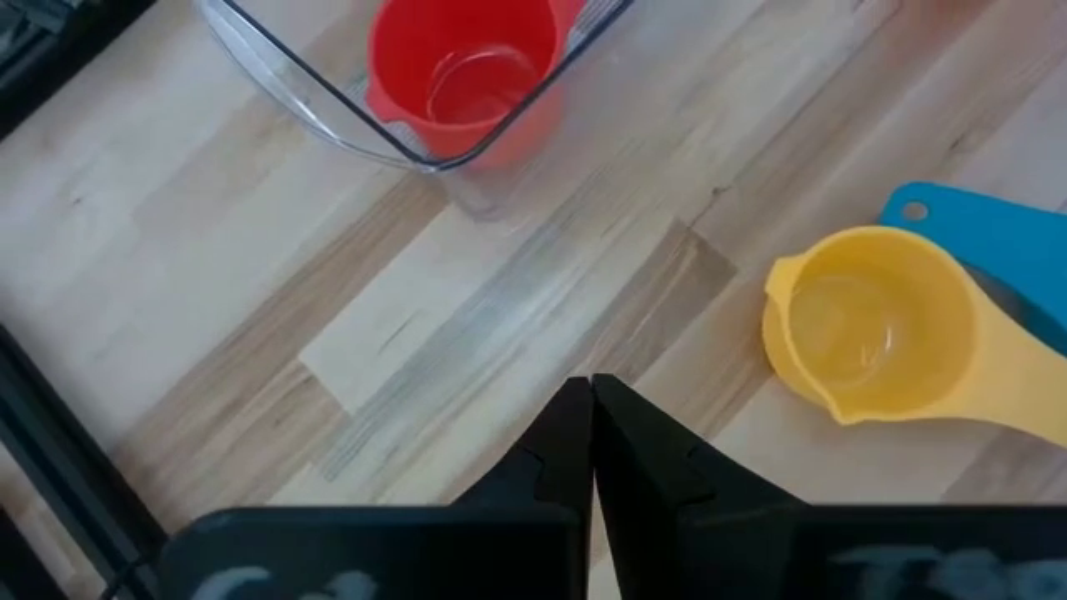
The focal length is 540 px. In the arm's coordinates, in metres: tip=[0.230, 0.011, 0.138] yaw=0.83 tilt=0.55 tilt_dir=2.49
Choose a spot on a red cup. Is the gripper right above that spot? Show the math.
Red cup: pixel (464, 52)
Where the gripper would land: (579, 409)
Error right in the picture ~ -0.059 m
Error up in the picture ~ 0.187 m
Picture right, in the arm's axes = (cos(yaw), sin(yaw)) = (cos(0.83), sin(0.83)) = (0.675, 0.738)
Picture up, in the arm's axes = (-sin(yaw), cos(yaw)) = (-0.738, 0.675)
Move = error right * picture right + error up * picture up = -0.059 * (0.675, 0.738) + 0.187 * (-0.738, 0.675) = (-0.178, 0.083) m
New position = tip + move = (0.230, 0.011) + (-0.178, 0.083) = (0.052, 0.094) m
Distance to move = sqrt((-0.178)**2 + 0.083**2) = 0.196 m
Lined up (within 0.02 m)? 0.196 >= 0.02, so no
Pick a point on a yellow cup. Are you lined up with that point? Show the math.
Yellow cup: pixel (894, 344)
Where the gripper would land: (579, 409)
Error right in the picture ~ 0.145 m
Error up in the picture ~ 0.028 m
Picture right, in the arm's axes = (cos(yaw), sin(yaw)) = (cos(0.83), sin(0.83)) = (0.675, 0.738)
Picture up, in the arm's axes = (-sin(yaw), cos(yaw)) = (-0.738, 0.675)
Move = error right * picture right + error up * picture up = 0.145 * (0.675, 0.738) + 0.028 * (-0.738, 0.675) = (0.077, 0.126) m
New position = tip + move = (0.230, 0.011) + (0.077, 0.126) = (0.307, 0.137) m
Distance to move = sqrt(0.077**2 + 0.126**2) = 0.148 m
Lined up (within 0.02 m)? 0.148 >= 0.02, so no
